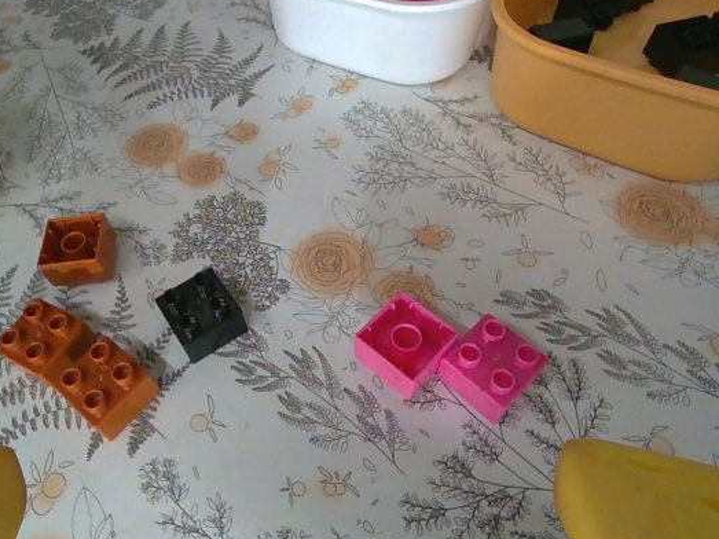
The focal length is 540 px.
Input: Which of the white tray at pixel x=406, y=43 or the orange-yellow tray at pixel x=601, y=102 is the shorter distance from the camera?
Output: orange-yellow tray
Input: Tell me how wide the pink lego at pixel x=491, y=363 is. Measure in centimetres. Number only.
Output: 3.2
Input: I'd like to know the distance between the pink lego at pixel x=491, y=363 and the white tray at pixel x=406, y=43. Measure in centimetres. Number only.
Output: 20.0
